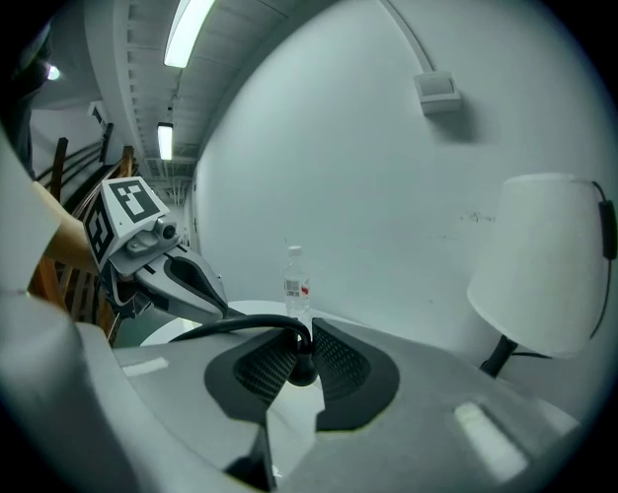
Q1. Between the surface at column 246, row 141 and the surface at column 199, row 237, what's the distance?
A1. That's roughly 235.5 centimetres.

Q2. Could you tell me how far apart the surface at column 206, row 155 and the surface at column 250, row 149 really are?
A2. Straight line: 150.9 centimetres.

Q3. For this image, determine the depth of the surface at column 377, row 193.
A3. Maybe 31.8 centimetres.

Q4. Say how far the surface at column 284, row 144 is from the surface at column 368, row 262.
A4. That's roughly 52.0 centimetres.

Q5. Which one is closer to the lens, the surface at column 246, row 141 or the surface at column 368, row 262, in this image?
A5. That would be the surface at column 368, row 262.

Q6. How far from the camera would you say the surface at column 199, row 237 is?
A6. Somewhere near 237.8 centimetres.

